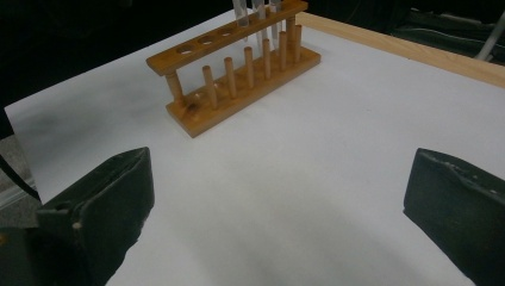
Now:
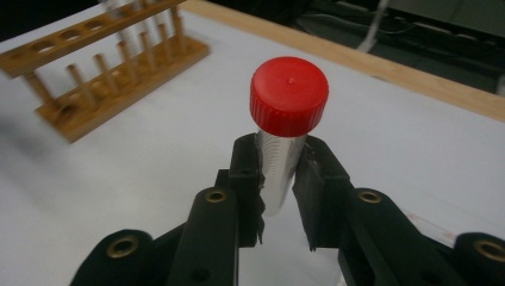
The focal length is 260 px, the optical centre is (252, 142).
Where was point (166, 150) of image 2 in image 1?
[279, 154]
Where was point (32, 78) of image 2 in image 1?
[172, 77]
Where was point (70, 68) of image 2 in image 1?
[204, 69]
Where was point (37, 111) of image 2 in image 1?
[168, 107]
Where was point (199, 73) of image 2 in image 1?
[309, 81]
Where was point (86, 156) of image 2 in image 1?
[205, 151]
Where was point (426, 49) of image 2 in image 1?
out of view
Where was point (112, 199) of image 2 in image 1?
[230, 194]
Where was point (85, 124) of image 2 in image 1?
[206, 121]
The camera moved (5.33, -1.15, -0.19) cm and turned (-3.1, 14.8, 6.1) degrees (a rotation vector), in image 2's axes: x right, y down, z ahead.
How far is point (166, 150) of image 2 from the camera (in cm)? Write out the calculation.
Same point in image 1: (279, 154)
Lens distortion: small
With the camera's turn undone = (279, 154) rotated by (3.1, -14.8, -6.1) degrees = (212, 141)
Disparity in x = 212 - 166 = 46 px
Pixels from centre = 212 - 252 = -40 px
Depth = (focal length · move right - pixels from centre · move ahead) / disparity = (260 · 5.33 - (-40) · (-0.19)) / 46 = (1385.8 - 7.6) / 46 = 1378.2 / 46 = 30.0 cm
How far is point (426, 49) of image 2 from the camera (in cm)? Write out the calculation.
Same point in image 1: out of view, so can't triangulate
Estimated depth ≈ 161.4 cm
